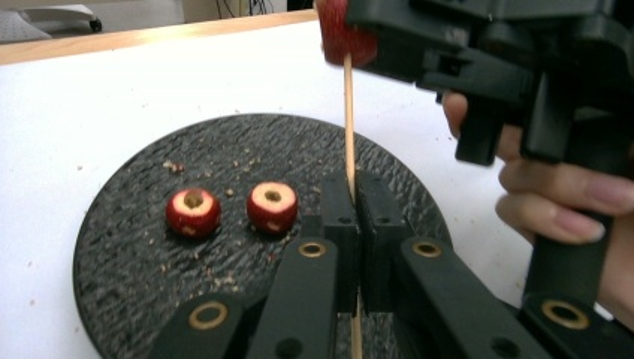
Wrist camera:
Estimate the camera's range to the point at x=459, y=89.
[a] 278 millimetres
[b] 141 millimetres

b

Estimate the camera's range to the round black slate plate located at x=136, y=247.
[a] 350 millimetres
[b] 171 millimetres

b

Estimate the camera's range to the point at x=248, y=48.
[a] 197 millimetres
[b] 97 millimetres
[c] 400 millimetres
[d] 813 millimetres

c

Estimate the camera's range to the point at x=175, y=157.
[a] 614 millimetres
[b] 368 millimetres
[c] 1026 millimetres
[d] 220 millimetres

d

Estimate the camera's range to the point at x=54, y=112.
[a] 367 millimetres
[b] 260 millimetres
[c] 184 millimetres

b

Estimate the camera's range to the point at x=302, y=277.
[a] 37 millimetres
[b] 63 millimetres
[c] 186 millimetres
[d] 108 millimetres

b

